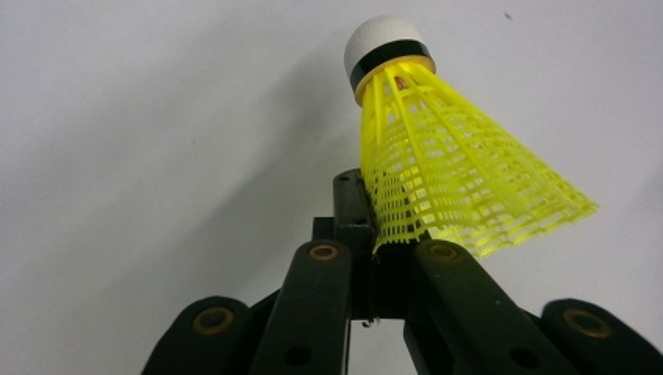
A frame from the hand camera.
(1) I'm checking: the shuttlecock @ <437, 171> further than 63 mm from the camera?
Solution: yes
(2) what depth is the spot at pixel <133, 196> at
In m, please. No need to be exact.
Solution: Estimated at 0.14 m.
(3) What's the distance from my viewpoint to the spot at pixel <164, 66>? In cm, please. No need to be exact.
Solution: Approximately 14 cm.
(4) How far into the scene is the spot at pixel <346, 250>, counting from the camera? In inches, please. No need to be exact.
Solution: I'd estimate 3 in.
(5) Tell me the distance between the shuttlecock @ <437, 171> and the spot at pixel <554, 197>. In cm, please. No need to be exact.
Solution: roughly 3 cm
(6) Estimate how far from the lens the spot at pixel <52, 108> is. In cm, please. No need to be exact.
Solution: The depth is 13 cm.
